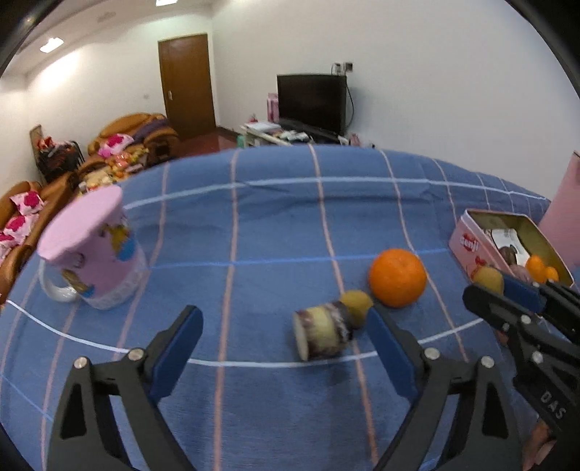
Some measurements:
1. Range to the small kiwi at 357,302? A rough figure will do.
~6 inches
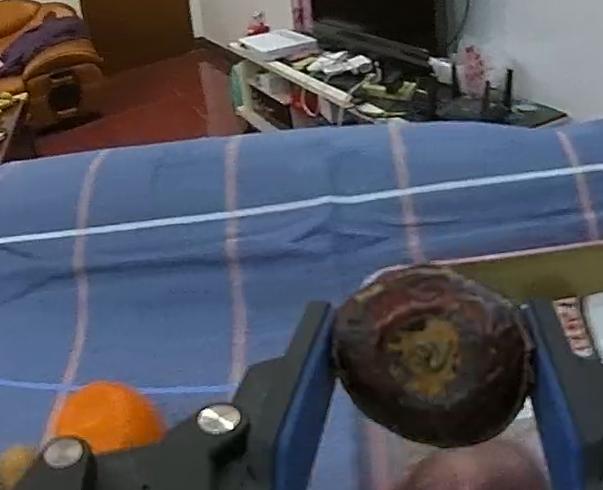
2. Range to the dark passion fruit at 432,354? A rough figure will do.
~4 inches
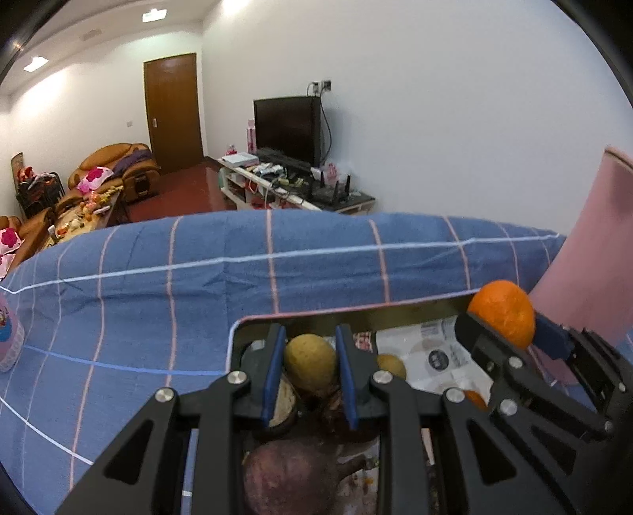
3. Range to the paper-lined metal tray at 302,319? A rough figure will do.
~6 inches
